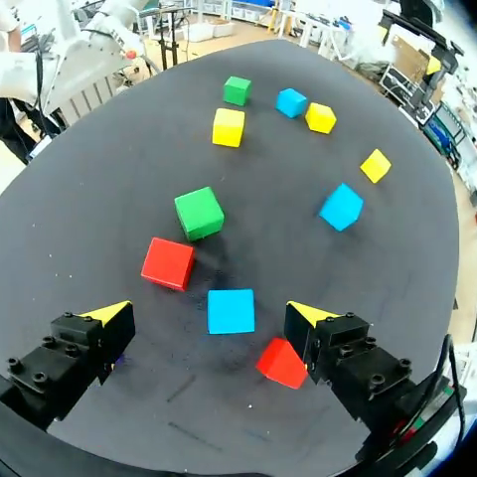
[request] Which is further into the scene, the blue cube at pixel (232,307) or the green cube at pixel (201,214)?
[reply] the green cube
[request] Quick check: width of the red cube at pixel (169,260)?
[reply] 32 millimeters
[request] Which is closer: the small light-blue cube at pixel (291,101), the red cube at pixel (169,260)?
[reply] the red cube
